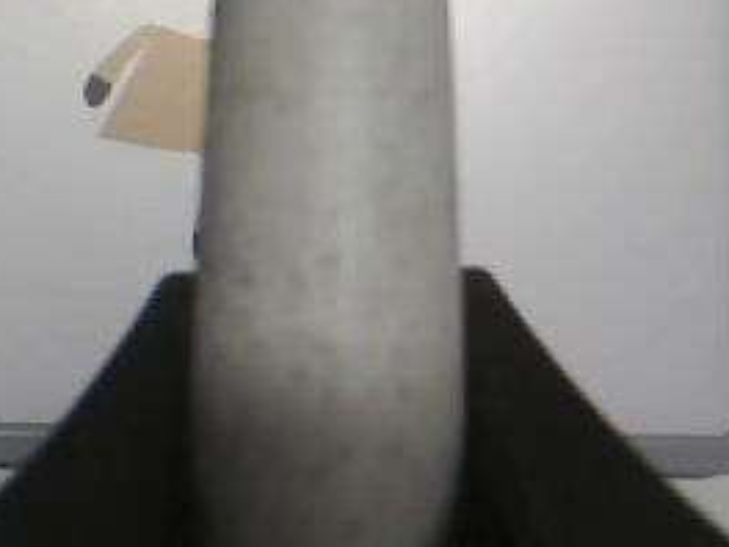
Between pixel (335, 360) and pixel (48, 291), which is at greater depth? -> pixel (48, 291)
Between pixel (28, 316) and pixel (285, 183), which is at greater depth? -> pixel (28, 316)
